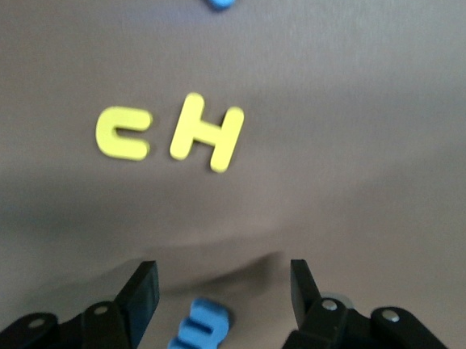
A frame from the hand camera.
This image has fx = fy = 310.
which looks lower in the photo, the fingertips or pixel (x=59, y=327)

pixel (x=59, y=327)

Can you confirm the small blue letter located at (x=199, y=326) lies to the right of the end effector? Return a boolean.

false

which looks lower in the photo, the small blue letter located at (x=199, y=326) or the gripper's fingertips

the small blue letter located at (x=199, y=326)

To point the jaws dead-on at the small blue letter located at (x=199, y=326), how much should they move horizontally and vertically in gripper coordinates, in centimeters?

1.4 to the left / 3.6 down

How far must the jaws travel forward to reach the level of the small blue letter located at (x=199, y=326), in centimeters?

0.6

